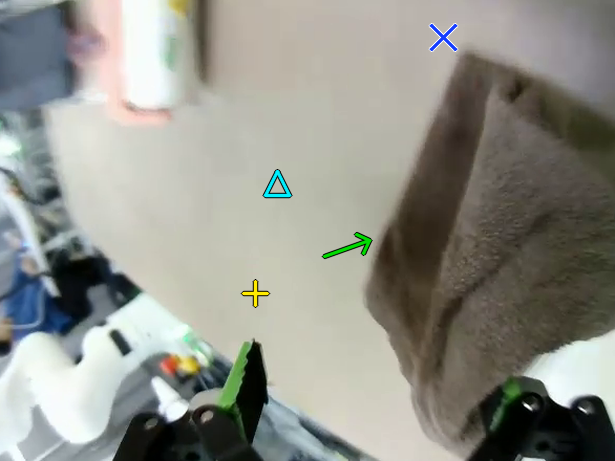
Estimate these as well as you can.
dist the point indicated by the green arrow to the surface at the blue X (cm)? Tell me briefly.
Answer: Around 12.9 centimeters.
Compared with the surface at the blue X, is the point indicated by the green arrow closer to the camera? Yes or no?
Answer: no
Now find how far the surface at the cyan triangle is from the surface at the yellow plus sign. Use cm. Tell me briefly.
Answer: They're about 12.7 centimeters apart.
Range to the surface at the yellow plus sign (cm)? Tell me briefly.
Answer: Estimated at 35.0 centimeters.
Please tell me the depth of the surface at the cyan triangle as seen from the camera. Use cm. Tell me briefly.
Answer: The camera is 26.6 centimeters from the surface at the cyan triangle.
